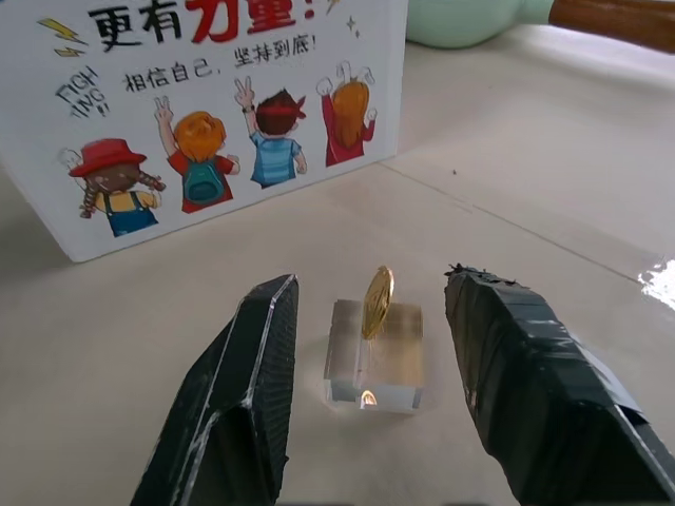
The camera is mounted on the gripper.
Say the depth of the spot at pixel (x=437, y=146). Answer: 24.9 centimeters.
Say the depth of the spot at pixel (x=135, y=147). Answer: 16.5 centimeters.
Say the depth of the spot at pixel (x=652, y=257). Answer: 18.4 centimeters.
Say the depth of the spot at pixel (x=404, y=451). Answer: 12.6 centimeters.
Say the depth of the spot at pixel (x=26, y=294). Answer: 17.8 centimeters.
